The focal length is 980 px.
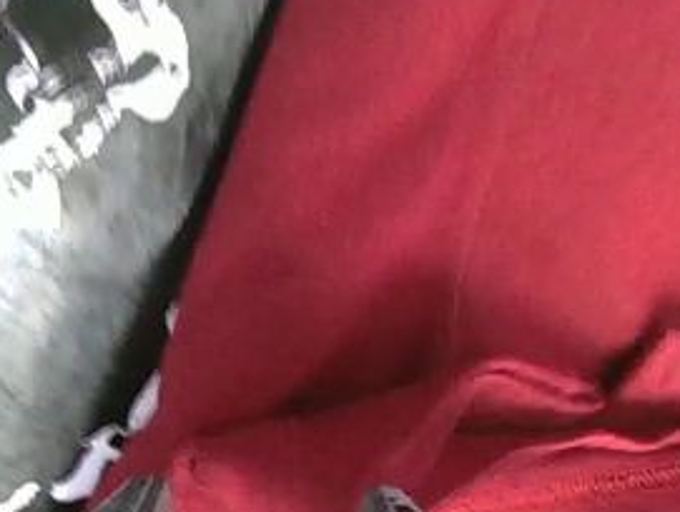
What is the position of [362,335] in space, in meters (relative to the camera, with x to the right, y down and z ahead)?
(0.004, 0.017, 0.204)

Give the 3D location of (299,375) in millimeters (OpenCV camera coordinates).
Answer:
(-8, 25, 202)

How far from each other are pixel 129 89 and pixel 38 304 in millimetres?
46

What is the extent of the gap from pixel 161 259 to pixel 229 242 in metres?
0.015

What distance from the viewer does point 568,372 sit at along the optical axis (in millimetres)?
231

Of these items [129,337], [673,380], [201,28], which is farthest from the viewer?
[673,380]

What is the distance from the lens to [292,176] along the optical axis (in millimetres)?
183

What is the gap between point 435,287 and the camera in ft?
0.679

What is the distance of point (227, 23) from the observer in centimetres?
17.3

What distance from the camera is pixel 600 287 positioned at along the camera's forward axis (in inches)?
8.91

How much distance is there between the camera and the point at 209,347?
19.3 centimetres

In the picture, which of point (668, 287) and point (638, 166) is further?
point (668, 287)

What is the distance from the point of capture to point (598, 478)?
0.246 meters

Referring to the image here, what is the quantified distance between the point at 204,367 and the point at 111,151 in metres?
0.047

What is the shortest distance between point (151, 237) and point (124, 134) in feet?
0.072

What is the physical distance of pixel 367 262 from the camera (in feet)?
0.642

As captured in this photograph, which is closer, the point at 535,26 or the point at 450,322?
the point at 535,26

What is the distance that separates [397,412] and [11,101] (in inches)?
3.72

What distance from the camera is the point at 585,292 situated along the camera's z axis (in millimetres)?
225

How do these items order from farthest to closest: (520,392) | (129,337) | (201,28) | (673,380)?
(673,380)
(520,392)
(129,337)
(201,28)

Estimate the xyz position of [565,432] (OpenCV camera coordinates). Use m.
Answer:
(0.054, 0.043, 0.234)

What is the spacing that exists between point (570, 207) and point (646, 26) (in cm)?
3.9

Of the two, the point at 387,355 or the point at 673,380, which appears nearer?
the point at 387,355
